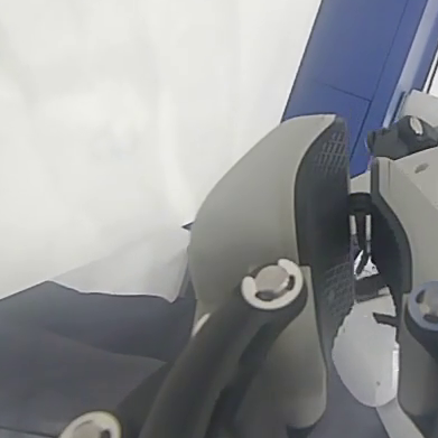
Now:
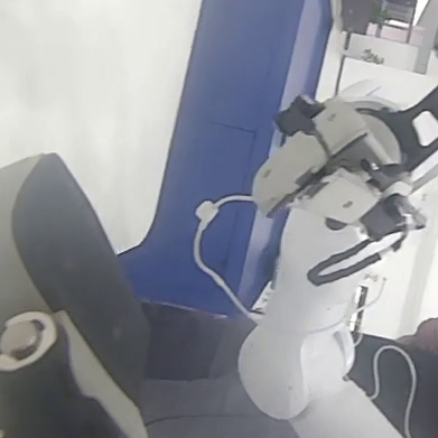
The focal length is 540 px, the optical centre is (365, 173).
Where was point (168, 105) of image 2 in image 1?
[290, 65]
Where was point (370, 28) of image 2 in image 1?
out of view
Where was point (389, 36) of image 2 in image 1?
out of view
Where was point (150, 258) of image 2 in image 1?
hidden
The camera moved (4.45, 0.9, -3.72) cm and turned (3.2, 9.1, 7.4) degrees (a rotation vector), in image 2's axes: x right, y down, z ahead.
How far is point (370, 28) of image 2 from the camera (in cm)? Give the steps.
Match in image 1: out of view, so can't triangulate
Depth ≈ 715.9 cm
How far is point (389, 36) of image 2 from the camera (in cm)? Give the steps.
Match in image 1: out of view, so can't triangulate
Depth ≈ 722.3 cm
